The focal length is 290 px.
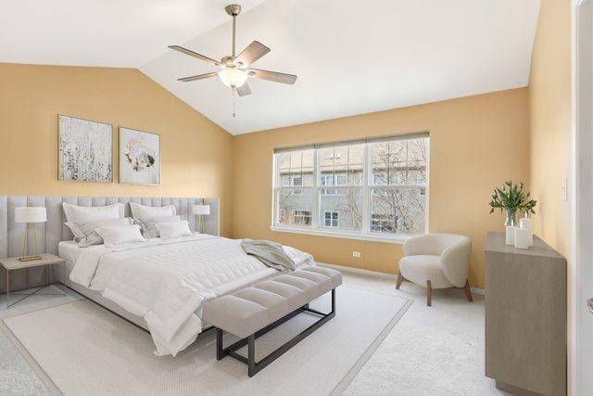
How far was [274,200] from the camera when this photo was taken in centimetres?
583

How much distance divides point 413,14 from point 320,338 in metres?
3.11

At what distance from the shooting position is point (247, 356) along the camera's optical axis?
7.11 ft

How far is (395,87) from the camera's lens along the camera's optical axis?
155 inches

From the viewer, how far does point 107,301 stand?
2.89 metres

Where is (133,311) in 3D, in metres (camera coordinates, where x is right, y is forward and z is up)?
(-1.36, 2.46, -0.95)

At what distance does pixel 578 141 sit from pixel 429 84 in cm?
269

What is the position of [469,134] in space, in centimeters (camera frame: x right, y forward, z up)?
(228, 388, 84)

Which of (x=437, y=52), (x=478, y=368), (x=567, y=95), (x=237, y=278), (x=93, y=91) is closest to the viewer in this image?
(x=567, y=95)

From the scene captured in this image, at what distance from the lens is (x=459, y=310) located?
3244mm

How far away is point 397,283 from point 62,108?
5.02 m

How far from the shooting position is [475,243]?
12.5 feet

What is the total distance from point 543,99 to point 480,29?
3.08ft

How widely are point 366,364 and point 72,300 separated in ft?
10.7

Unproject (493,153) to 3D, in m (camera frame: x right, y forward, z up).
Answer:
(2.49, 3.71, 0.56)

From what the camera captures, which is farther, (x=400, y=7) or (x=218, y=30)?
(x=218, y=30)

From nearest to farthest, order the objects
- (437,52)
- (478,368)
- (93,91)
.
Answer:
(478,368) < (437,52) < (93,91)

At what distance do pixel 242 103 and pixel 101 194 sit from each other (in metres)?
2.59

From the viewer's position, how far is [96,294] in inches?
121

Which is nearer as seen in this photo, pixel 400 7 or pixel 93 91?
pixel 400 7

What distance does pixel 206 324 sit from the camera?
2338 mm

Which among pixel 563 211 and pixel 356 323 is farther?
pixel 356 323

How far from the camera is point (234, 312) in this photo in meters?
2.01
